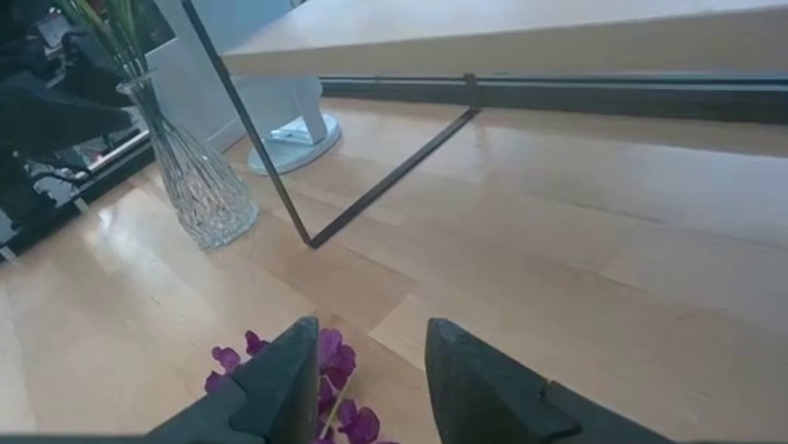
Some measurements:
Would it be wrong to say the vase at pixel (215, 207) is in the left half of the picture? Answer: no
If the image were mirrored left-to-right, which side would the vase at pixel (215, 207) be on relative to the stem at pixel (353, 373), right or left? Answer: right
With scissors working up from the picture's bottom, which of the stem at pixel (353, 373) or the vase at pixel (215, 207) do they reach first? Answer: the stem
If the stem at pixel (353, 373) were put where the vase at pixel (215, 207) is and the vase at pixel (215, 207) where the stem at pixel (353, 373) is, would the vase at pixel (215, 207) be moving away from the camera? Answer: no
